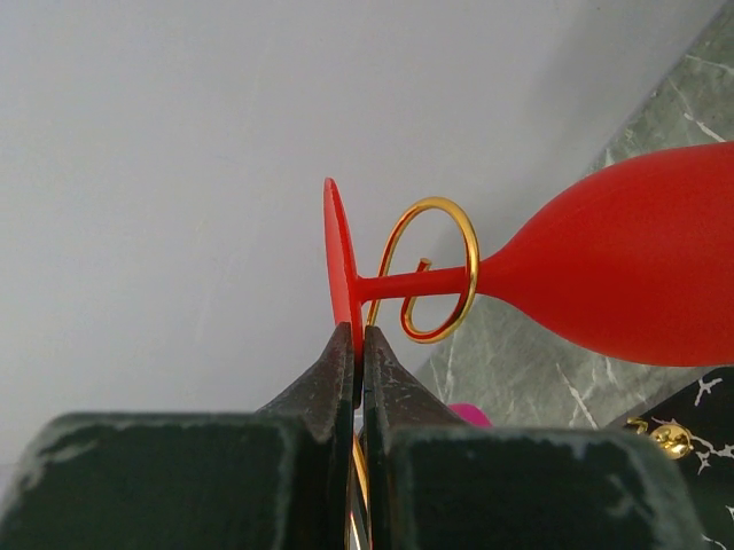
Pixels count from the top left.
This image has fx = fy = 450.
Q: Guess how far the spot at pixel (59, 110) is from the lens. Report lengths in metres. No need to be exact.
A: roughly 0.25m
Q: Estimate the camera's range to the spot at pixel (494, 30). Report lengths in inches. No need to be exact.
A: roughly 11in
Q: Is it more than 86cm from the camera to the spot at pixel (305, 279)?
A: no
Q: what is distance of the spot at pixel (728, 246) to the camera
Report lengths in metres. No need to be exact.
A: roughly 0.12m
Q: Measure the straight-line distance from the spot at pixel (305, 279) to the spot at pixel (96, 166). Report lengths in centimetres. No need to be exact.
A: roughly 19cm
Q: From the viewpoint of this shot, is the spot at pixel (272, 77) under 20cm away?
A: no
